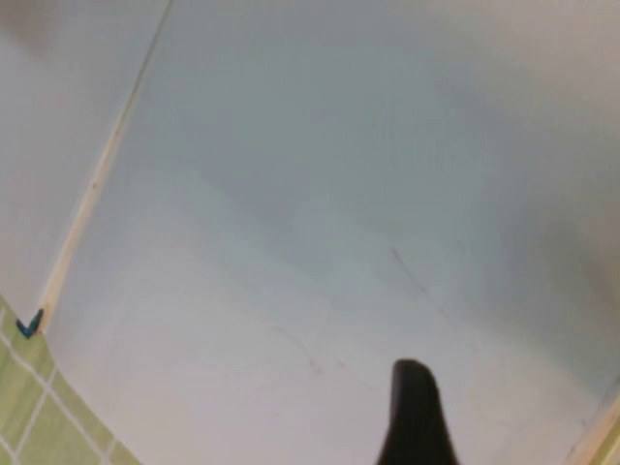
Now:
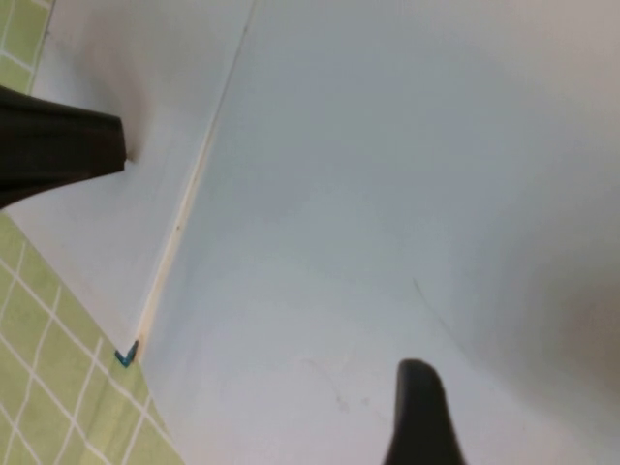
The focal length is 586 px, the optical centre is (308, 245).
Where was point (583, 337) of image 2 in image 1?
[512, 306]
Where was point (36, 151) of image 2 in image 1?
out of view
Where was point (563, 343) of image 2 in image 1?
[491, 312]
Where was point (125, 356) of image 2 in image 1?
[27, 325]
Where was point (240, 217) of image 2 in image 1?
[162, 175]
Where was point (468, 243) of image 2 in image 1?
[400, 206]
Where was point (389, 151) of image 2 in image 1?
[324, 108]
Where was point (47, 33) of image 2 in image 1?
out of view
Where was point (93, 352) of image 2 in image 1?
out of view
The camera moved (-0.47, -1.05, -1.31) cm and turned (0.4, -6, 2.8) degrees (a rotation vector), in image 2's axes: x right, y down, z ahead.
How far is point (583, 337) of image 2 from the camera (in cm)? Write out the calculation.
In image 1: (512, 306)
Lens distortion: small
With the camera's turn undone = (512, 306) rotated by (-0.4, 6, -2.8) degrees = (587, 301)
Disparity in y = 301 − 337 = -36 px
Pixels from centre = 301 − 245 = 56 px
Depth = (focal length × move down − pixels from centre × move ahead) / disparity = (586 × (-1.05) − 56 × (-1.31)) / (-36) = (-615.3 − (-73.36)) / (-36) = -541.94 / (-36) = 15.1 cm
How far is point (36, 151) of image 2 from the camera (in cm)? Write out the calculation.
In image 1: out of view, so can't triangulate
Depth ≈ 24.1 cm
